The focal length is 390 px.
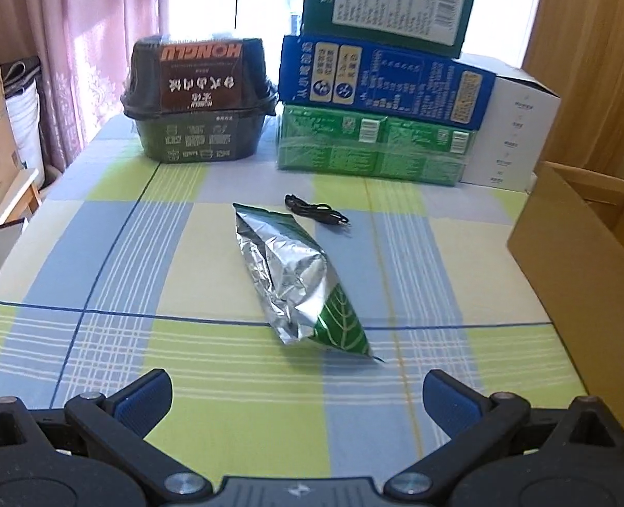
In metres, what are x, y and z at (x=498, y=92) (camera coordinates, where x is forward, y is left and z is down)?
(0.461, -0.260, -0.227)

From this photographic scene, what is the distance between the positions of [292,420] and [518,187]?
52.9cm

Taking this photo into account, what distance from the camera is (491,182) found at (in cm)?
56.4

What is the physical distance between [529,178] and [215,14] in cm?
134.8

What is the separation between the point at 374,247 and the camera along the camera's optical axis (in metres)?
0.42

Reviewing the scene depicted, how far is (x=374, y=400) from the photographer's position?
0.29 m

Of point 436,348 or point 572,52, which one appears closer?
point 436,348

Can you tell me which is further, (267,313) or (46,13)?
(46,13)

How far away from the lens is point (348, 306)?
0.32 metres

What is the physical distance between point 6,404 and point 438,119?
20.57 inches

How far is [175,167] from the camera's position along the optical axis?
497 millimetres

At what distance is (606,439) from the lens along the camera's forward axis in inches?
2.49

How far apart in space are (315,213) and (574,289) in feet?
0.98

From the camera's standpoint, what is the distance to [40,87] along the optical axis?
1.12 m

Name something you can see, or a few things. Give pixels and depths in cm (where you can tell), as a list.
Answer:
- small black cable (317, 212)
- open cardboard box (612, 280): 27.9 cm
- black noodle bowl pack (200, 99): 43.4 cm

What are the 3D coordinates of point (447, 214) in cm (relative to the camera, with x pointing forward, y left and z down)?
(49.5, -18.1, -5.4)

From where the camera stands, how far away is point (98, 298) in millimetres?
322

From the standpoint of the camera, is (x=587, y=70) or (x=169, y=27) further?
(x=169, y=27)
